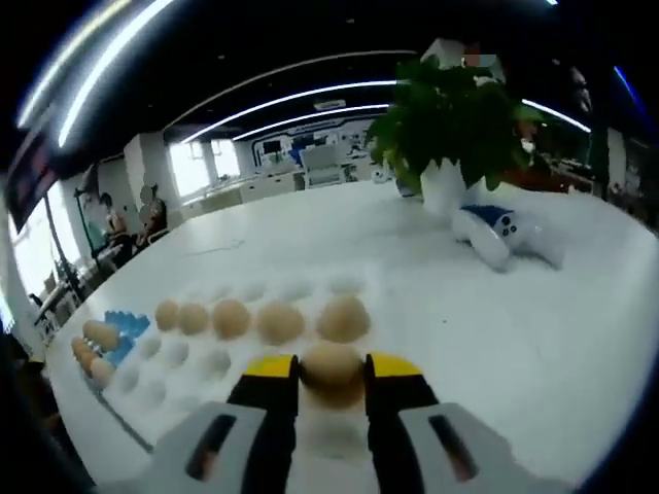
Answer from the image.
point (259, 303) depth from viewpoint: 21 centimeters
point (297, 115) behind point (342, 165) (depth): 323 centimeters
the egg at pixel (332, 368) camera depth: 10 centimeters
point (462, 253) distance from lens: 28 centimeters
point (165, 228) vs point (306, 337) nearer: point (306, 337)
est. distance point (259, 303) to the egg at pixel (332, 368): 13 centimeters
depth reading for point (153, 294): 35 centimeters
